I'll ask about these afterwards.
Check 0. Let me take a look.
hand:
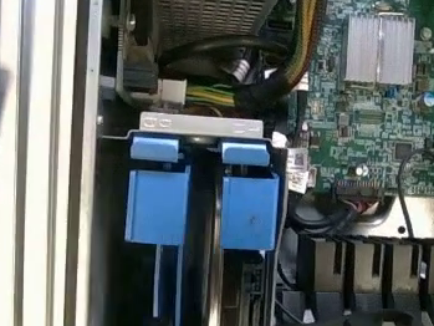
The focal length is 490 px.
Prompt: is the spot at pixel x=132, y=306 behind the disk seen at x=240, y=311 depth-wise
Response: yes

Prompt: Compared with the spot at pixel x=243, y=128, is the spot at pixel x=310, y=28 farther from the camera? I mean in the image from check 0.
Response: yes

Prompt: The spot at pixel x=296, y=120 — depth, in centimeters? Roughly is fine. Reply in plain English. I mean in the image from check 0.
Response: Around 26 centimeters.

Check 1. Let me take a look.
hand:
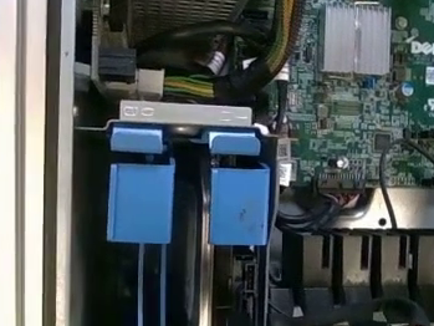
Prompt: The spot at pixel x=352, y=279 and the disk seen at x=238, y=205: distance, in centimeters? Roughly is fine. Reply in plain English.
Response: roughly 10 centimeters

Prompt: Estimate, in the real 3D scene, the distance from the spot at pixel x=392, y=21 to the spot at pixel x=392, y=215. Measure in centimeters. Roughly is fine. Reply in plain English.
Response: Around 13 centimeters.

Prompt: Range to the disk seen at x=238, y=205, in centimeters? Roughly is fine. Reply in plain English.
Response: Close to 17 centimeters.

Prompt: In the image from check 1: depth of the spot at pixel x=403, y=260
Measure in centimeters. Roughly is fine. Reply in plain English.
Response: Approximately 24 centimeters.

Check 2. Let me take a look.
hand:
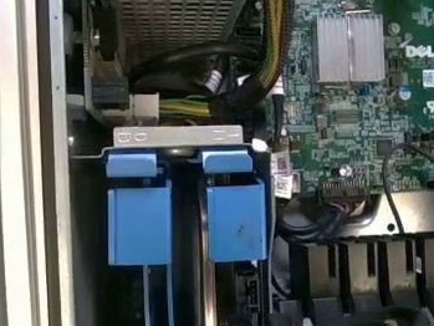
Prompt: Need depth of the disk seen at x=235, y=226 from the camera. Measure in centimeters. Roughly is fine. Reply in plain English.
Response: That's 17 centimeters.

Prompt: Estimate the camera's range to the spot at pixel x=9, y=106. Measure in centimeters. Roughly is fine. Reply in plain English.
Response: Roughly 32 centimeters from the viewpoint.

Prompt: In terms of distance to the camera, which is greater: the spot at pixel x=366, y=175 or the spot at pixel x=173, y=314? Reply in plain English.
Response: That would be the spot at pixel x=366, y=175.

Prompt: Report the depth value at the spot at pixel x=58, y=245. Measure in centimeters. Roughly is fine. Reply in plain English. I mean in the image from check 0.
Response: Roughly 33 centimeters from the viewpoint.

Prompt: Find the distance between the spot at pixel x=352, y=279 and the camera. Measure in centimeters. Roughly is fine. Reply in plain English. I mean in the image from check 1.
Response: About 24 centimeters from the camera.

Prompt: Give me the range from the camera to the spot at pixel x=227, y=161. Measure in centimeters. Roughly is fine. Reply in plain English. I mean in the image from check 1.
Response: It's roughly 17 centimeters from the lens.

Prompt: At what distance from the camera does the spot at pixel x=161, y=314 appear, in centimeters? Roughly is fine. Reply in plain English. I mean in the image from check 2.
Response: Estimated at 20 centimeters.

